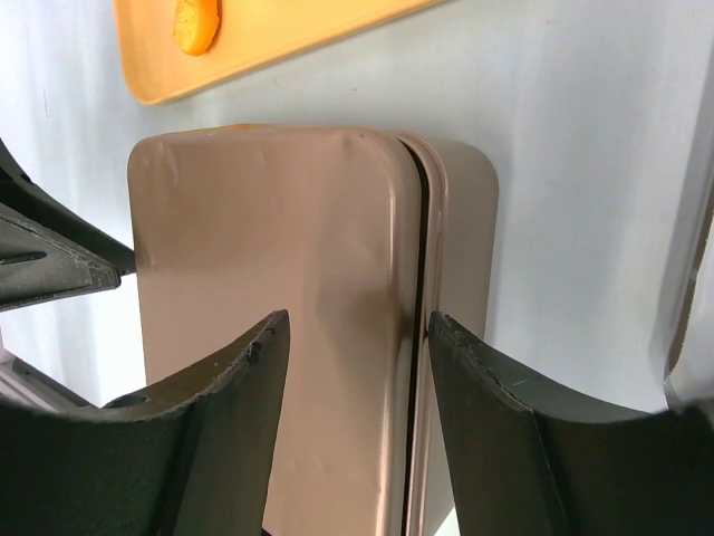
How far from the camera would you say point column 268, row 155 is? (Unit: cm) 16.2
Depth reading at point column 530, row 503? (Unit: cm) 6.5
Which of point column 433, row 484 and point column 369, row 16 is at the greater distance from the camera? point column 369, row 16
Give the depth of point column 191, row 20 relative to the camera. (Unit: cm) 25.3
